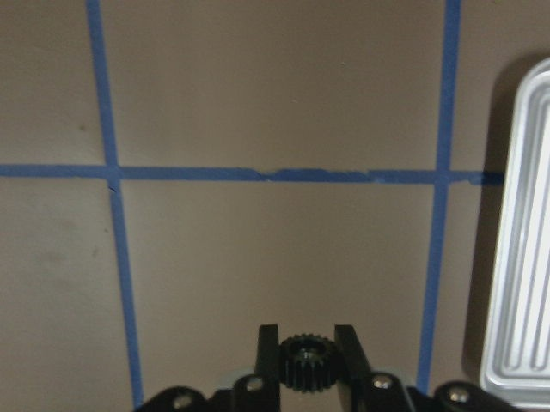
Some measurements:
> For a two-finger grasp, how wide is the small black bearing gear?
0.018 m.
> What's the distance to the small black bearing gear from the camera position?
0.126 m.
